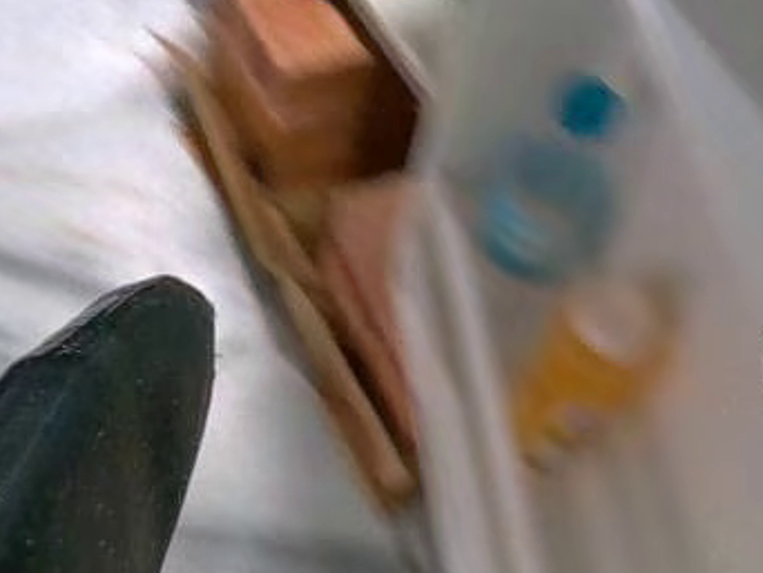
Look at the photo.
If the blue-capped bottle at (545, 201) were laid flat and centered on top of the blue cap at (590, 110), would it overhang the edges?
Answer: yes
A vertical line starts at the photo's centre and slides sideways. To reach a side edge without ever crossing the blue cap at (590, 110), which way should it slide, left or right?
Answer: left
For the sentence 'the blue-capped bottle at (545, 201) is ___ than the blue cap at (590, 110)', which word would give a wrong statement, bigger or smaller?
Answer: smaller
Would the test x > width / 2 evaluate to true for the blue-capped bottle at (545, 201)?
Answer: yes
